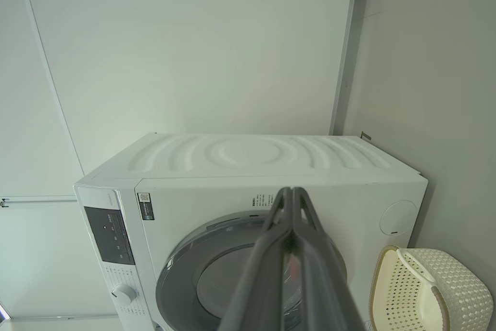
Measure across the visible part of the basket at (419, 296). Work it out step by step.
Physical size ~ 27.5 cm
Endpoints: (370, 296), (491, 296)
Size in pixels = 491 - 370 = 121 px
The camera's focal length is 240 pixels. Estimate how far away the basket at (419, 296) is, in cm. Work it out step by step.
Distance from the camera = focal length * physical size / size in pixels = 240 * 27.5 / 121 = 54.5 cm
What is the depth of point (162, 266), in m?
0.507
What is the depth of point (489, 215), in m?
0.442
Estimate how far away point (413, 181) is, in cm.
52.7
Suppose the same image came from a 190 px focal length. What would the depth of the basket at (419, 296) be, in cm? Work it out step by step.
Distance from the camera = focal length * physical size / size in pixels = 190 * 27.5 / 121 = 43.2 cm
